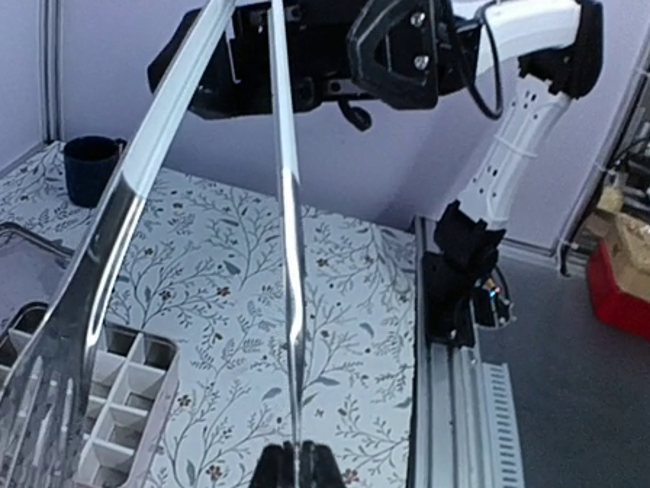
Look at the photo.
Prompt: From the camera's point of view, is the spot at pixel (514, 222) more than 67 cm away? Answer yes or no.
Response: Yes.

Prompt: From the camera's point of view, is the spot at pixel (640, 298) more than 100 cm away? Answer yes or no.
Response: No.

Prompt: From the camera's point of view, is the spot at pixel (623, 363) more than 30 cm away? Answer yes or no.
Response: Yes.

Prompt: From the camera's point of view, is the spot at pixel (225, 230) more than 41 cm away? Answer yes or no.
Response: Yes.

